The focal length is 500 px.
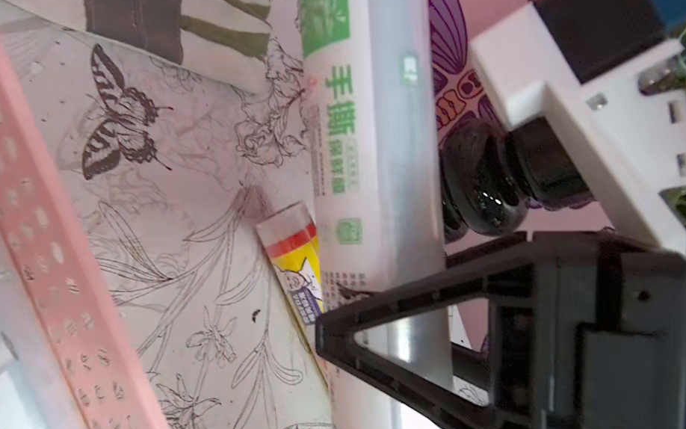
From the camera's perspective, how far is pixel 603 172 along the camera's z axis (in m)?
0.171

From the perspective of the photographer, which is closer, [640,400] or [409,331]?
[640,400]

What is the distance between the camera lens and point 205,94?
37.4cm

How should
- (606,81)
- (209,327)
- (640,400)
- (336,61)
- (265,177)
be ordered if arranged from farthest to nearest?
(265,177) → (209,327) → (336,61) → (606,81) → (640,400)

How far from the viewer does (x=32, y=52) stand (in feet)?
0.878

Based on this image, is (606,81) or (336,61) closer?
(606,81)

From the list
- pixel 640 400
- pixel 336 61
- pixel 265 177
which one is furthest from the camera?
pixel 265 177

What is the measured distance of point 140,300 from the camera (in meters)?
0.277

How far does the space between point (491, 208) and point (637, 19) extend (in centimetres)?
31.3

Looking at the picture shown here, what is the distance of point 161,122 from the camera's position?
0.330 metres

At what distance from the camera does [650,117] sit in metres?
0.177

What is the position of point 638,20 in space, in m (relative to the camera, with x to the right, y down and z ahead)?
(0.078, -0.050, 0.170)

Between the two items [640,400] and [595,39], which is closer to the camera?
[640,400]

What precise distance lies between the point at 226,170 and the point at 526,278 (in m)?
0.252

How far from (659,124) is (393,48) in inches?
3.22

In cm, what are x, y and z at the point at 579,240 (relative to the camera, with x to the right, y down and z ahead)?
(6.4, 0.8, 16.5)

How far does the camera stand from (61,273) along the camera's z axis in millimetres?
185

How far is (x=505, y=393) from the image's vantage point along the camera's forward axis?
16.5 centimetres

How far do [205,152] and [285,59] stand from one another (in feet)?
0.500

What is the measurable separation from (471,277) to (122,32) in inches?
10.89

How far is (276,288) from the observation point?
373 mm

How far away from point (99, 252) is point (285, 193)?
0.579 ft

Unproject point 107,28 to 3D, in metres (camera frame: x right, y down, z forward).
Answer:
(-0.155, -0.116, 0.313)
